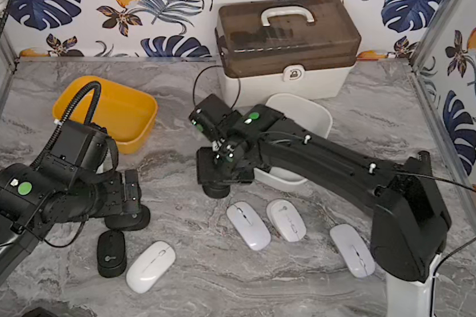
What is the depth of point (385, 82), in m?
1.180
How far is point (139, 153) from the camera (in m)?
1.039
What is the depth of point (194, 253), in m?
0.887
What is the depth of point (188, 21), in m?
1.174
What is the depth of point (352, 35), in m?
1.012
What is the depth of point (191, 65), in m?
1.229
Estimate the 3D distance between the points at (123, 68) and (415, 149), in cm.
79.2
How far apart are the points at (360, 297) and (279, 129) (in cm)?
45.2
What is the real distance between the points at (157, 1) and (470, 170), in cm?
88.9
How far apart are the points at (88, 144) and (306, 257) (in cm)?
55.7
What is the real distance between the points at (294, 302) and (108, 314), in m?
0.358
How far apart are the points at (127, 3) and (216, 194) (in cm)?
57.0
